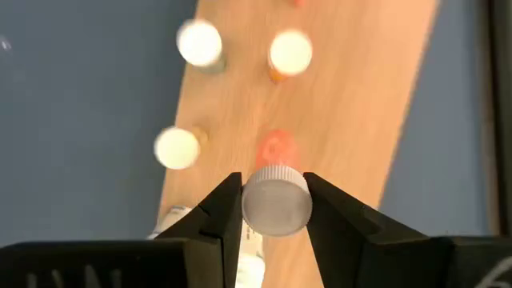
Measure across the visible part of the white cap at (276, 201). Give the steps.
Actual span ≈ 2.4 cm
Edge pixels: (276, 166), (276, 235)
Span in the image = 235 − 166 = 69 px
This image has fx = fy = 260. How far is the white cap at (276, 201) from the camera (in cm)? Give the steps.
Distance = focal length × actual span / span in the image = 260 × 2.4 / 69 = 9.0 cm
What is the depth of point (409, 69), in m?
0.22
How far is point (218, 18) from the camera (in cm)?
21.4
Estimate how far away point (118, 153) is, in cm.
26.7
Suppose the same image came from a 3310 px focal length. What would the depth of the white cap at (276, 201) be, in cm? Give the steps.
Distance = focal length × actual span / span in the image = 3310 × 2.4 / 69 = 115.1 cm
